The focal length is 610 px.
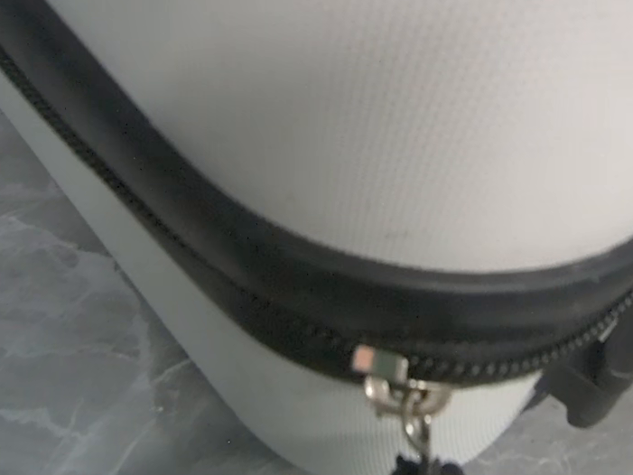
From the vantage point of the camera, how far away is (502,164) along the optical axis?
0.207ft

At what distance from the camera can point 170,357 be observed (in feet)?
0.655

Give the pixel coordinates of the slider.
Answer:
(367, 358)

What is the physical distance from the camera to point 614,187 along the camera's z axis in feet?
0.224

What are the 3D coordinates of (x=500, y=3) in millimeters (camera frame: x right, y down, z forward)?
(16, -20, 51)

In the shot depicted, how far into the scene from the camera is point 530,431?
188 mm

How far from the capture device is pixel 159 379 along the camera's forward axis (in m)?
0.196

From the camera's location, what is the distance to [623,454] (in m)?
0.185

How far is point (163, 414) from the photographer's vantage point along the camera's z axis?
190 mm

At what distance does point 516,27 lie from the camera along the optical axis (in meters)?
0.052

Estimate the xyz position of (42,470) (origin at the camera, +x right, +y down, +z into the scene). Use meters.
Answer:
(-0.067, 0.054, 0.181)
